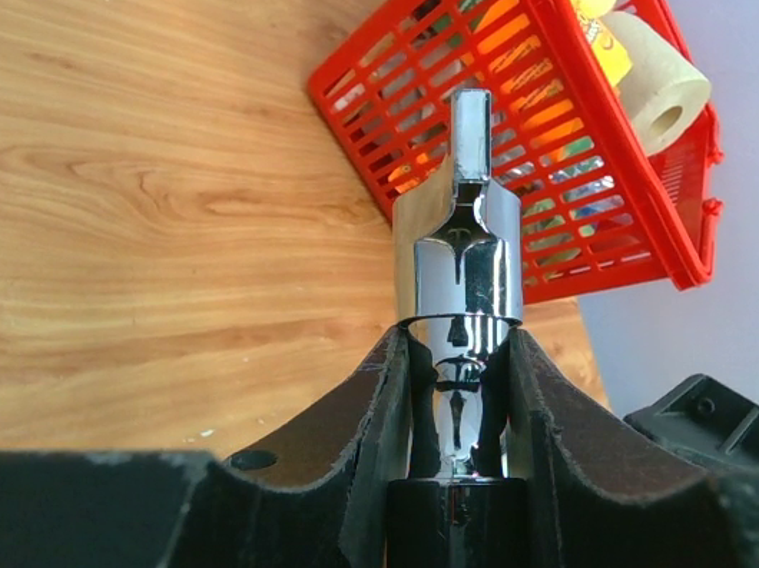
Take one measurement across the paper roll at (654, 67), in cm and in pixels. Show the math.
Actual size ~ 13.0 cm
Edge pixels: (629, 13), (684, 132)
Apparent size = sqrt((684 - 629)**2 + (132 - 13)**2) = 131 px
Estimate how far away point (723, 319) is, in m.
0.808
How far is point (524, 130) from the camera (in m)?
0.455
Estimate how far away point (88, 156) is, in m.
0.356
